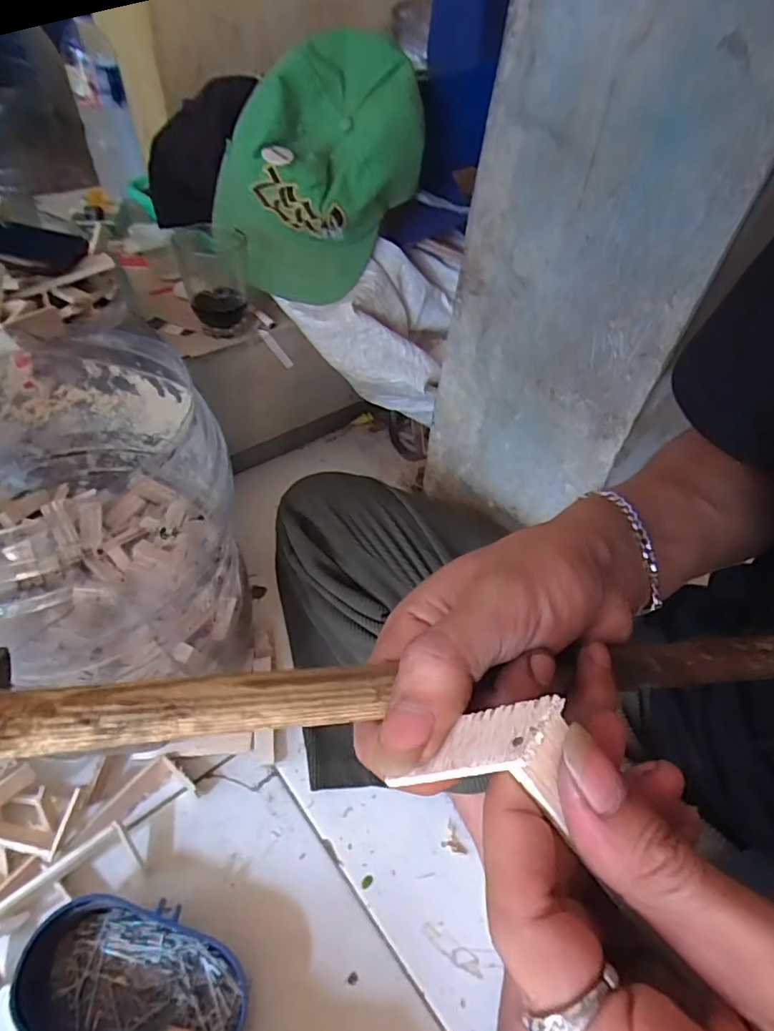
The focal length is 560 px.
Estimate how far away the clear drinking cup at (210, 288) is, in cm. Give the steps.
Edge pixels: (207, 226), (218, 337)
Actual size ~ 12.1 cm
Size in the image = sqrt((218 - 207)**2 + (337 - 226)**2) = 112 px
Distance = focal length * actual size / size in the image = 560 * 12.1 / 112 = 60.5 cm
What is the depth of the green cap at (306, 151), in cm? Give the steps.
Edge pixels: (320, 32), (320, 306)
Actual size ~ 28.6 cm
Size in the image = 306 - 32 = 274 px
Distance = focal length * actual size / size in the image = 560 * 28.6 / 274 = 58.5 cm
